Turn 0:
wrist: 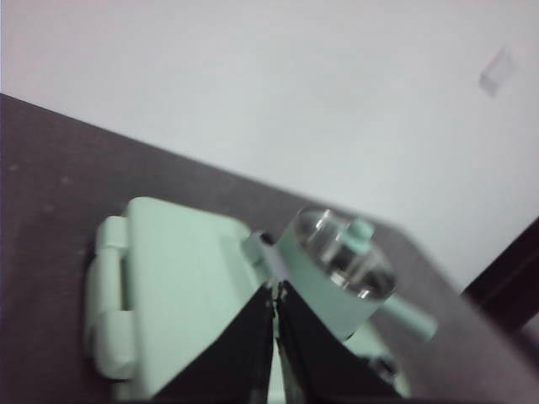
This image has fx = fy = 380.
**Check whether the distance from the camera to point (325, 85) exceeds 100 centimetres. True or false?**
False

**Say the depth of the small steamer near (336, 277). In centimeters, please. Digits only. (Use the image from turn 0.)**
42.9

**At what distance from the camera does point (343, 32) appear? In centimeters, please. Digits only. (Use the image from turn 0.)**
75.1

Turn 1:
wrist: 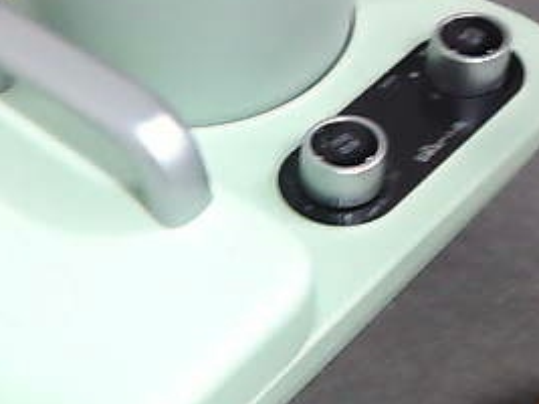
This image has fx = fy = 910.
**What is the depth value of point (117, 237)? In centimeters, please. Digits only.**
32.4

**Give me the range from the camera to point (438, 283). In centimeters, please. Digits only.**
42.1

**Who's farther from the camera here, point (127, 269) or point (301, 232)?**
point (301, 232)

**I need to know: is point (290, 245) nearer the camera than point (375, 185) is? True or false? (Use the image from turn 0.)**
True

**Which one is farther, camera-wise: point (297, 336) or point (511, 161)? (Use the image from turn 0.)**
point (511, 161)

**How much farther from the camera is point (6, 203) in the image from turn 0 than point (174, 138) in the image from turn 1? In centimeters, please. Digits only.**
13.5

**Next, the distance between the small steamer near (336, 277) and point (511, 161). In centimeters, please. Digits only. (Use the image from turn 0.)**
102.7

